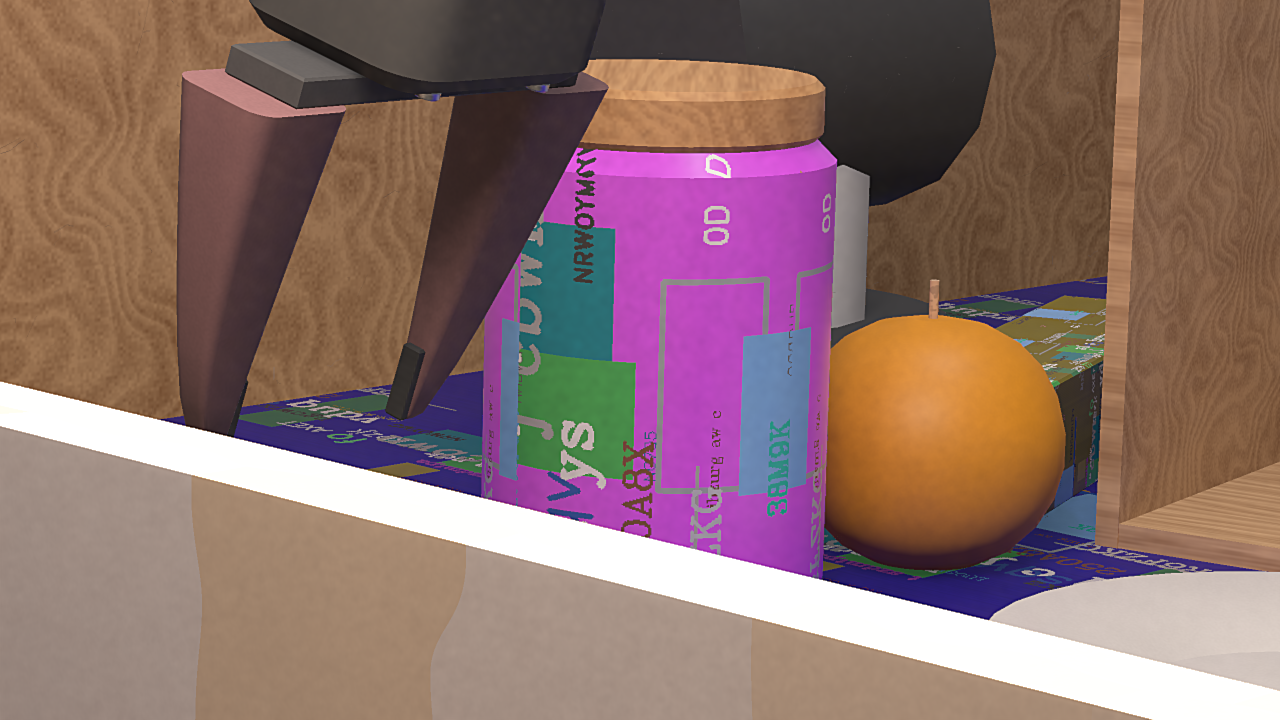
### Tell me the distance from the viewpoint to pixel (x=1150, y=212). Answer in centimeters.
106.2

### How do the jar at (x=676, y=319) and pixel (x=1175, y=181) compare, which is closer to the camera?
jar at (x=676, y=319)

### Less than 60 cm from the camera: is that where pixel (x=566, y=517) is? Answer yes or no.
no

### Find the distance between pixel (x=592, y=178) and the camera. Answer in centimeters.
92.6

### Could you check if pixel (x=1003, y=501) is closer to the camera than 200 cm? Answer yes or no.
yes

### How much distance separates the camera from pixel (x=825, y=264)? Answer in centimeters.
95.5

